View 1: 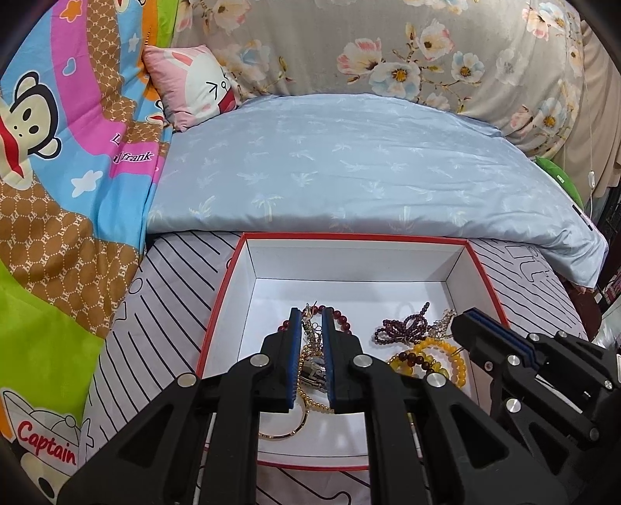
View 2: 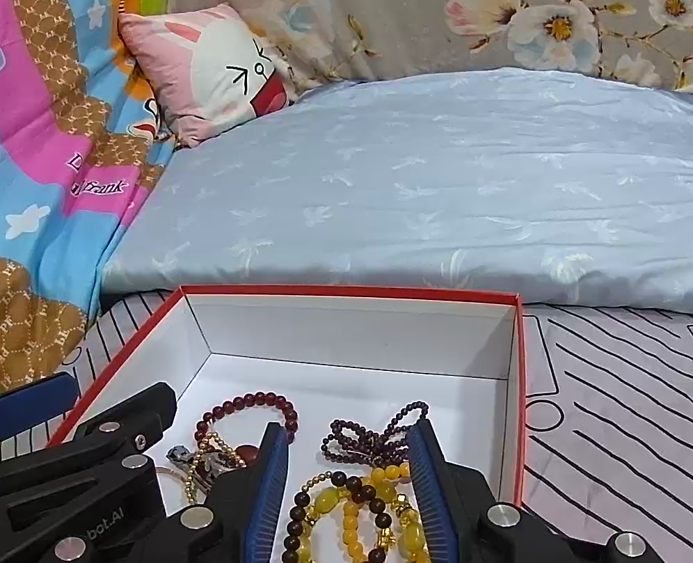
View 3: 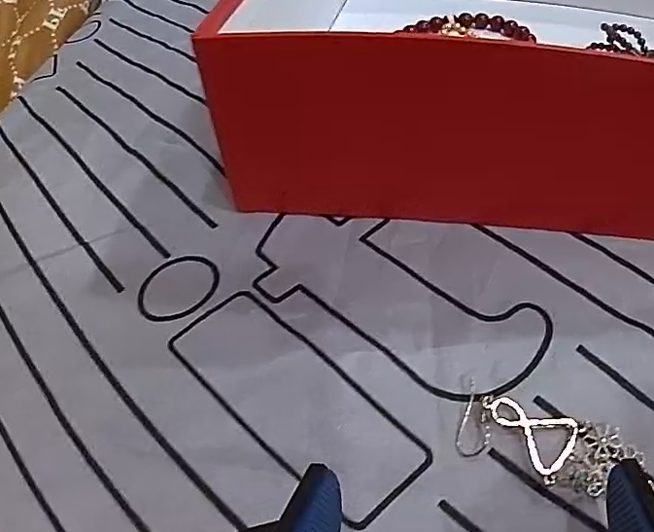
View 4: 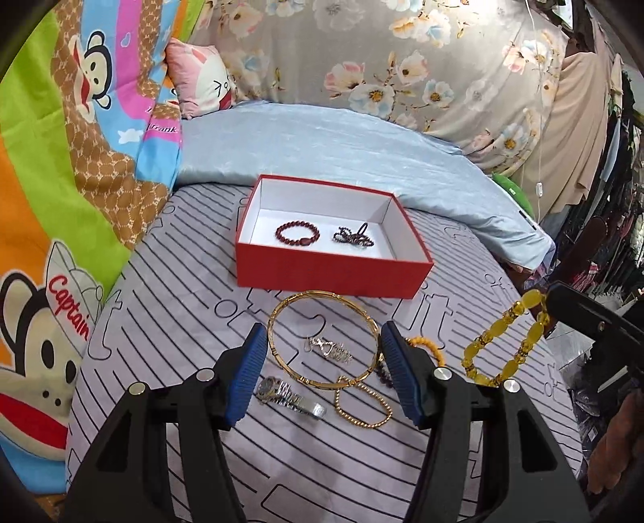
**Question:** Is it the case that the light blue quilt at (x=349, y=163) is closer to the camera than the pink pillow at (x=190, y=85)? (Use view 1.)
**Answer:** yes

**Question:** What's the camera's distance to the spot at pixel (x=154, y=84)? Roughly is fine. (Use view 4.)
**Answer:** Somewhere near 45 cm.

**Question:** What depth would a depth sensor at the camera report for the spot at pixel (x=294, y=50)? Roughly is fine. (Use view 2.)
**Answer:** Roughly 99 cm.

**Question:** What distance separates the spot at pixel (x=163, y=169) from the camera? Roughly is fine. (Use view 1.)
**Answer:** Around 39 cm.

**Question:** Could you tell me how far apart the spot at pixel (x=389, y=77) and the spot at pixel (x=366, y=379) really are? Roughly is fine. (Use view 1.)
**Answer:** 107 cm or so.

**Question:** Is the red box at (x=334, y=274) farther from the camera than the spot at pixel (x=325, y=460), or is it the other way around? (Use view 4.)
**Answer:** the red box at (x=334, y=274)

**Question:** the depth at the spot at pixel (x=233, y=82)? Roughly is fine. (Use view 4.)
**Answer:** Roughly 88 cm from the viewpoint.

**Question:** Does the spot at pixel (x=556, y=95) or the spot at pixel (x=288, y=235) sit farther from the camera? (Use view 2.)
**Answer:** the spot at pixel (x=556, y=95)

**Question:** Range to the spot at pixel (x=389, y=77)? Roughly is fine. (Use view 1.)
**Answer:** Around 75 cm.

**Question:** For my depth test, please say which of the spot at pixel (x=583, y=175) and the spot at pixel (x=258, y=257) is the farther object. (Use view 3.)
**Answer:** The spot at pixel (x=258, y=257), I'd say.

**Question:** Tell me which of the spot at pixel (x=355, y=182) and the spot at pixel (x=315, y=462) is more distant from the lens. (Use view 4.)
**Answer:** The spot at pixel (x=355, y=182) lies farther out.

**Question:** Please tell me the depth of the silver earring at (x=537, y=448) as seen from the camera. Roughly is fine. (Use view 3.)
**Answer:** 13 cm.

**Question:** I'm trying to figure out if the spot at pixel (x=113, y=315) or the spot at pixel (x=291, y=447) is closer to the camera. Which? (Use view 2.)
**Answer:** That would be the spot at pixel (x=291, y=447).

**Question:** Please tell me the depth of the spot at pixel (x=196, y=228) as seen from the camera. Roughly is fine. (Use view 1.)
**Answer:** It's roughly 30 cm from the lens.

